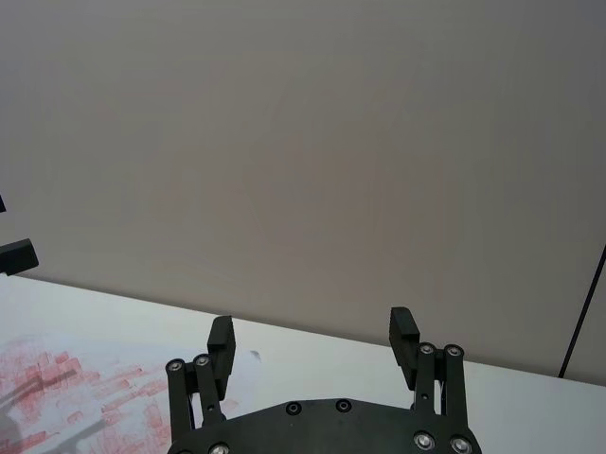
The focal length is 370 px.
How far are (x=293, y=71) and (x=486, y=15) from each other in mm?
165

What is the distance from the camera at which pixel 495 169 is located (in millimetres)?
328

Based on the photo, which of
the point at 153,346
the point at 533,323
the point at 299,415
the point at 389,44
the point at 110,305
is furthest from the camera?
the point at 110,305

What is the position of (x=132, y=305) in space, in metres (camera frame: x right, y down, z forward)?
(-0.217, 0.100, 0.473)

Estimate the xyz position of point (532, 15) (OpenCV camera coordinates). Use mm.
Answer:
(175, -161, 281)

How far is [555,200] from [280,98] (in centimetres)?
26.4

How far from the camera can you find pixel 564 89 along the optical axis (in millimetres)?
292

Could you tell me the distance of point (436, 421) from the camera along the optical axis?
0.097 metres

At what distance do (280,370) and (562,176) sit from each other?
31.9 centimetres

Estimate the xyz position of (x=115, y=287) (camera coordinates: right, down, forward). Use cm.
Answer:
(-26.4, 8.4, 52.4)

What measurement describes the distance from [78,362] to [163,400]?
115 mm

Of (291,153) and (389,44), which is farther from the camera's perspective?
(291,153)

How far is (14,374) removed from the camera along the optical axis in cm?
37.9

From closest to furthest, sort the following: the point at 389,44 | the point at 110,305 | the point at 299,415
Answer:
the point at 299,415 < the point at 389,44 < the point at 110,305

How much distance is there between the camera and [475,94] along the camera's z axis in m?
0.311

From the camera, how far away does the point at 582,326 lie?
0.356 meters

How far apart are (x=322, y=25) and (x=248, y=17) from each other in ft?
0.232

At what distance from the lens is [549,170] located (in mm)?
315

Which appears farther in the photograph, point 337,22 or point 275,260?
point 275,260

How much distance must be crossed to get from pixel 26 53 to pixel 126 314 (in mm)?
325

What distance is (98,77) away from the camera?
0.410 meters

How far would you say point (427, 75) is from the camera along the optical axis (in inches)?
12.46

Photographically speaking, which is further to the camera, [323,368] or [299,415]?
[323,368]
